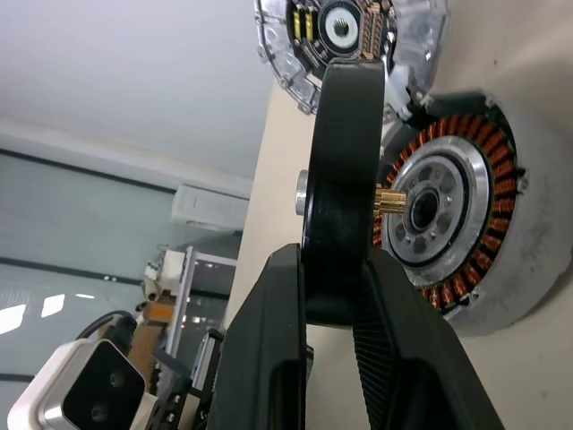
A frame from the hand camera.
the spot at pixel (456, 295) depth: 0.12 m
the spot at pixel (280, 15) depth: 0.19 m
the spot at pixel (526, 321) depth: 0.12 m
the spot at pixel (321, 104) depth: 0.09 m
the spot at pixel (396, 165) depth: 0.17 m
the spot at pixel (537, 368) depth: 0.11 m
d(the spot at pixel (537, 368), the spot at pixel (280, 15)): 0.19 m
